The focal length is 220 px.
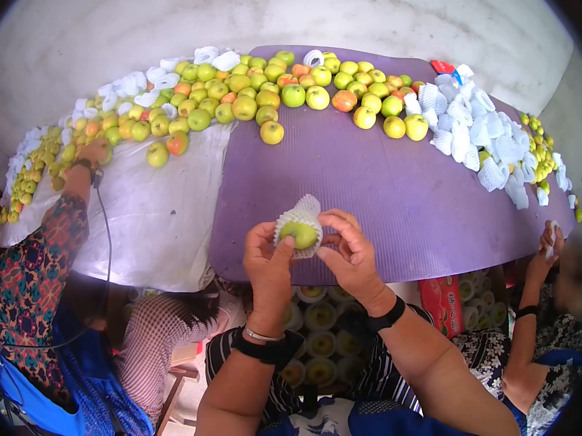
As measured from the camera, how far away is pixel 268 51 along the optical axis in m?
0.662

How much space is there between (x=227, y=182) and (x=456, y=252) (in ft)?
1.758

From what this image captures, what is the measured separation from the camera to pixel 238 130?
0.527 metres

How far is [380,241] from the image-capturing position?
16.30 inches

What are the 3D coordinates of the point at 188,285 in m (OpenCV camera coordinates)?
(-0.179, 0.120, 0.351)

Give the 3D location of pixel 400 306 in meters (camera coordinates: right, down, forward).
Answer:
(0.164, 0.131, 0.284)

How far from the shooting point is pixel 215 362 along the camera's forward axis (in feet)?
0.985

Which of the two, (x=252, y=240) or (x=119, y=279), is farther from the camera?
(x=119, y=279)

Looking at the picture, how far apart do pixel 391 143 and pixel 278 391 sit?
0.615 meters

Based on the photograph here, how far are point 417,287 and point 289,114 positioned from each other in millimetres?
811

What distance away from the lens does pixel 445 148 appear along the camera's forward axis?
0.477 metres

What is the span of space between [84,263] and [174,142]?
42.3 centimetres

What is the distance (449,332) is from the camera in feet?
1.745

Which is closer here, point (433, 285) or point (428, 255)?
point (428, 255)

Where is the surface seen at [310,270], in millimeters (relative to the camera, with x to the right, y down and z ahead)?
(36, 96, 399)

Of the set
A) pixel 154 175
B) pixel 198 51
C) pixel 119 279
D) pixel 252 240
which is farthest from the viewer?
pixel 198 51

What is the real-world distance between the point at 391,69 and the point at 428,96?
0.246 m

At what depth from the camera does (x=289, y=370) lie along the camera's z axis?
17.49 inches

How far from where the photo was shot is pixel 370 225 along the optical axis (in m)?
0.428

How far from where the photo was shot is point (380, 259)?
40.0 centimetres

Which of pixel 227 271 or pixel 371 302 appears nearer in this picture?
pixel 371 302

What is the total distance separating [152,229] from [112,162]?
321mm

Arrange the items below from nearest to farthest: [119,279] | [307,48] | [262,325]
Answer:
[262,325], [119,279], [307,48]
